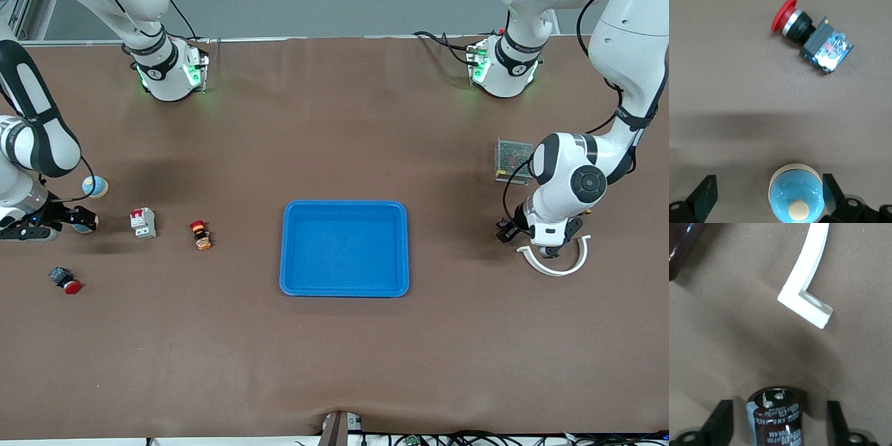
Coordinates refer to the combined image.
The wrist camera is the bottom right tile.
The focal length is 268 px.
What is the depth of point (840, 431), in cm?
12.3
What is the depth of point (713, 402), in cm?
16.3
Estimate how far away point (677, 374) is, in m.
0.160
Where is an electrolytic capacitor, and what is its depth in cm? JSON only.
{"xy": [776, 436], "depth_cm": 13.2}
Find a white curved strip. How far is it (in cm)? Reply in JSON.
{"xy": [811, 250], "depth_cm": 11.7}
